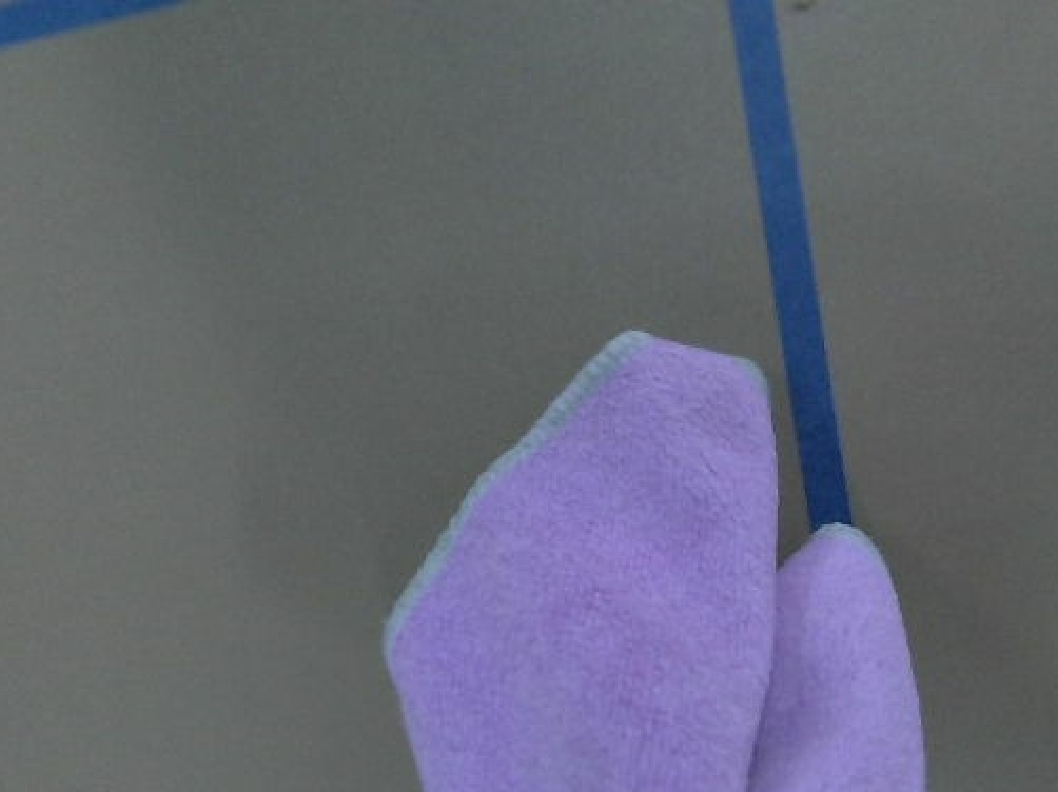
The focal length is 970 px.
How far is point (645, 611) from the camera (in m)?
0.198
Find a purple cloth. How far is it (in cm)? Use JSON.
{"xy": [667, 738], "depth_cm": 18.2}
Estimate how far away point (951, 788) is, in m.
0.241
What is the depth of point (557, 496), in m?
0.213
